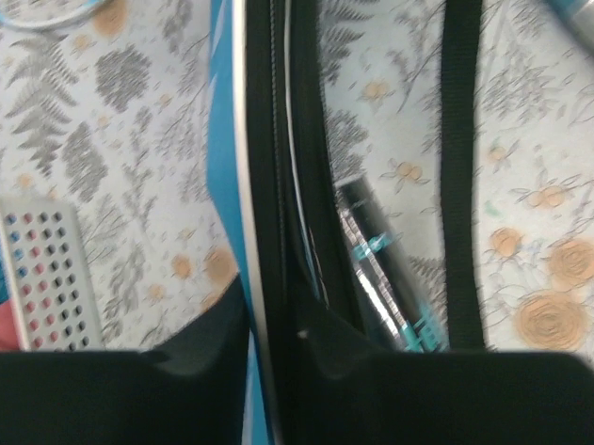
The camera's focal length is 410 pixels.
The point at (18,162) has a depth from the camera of 0.407 meters.
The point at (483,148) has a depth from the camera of 0.269 meters.
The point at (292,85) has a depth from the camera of 0.106 meters.
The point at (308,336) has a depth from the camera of 0.086 meters.
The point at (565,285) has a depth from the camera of 0.259 meters.
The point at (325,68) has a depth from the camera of 0.299 meters.
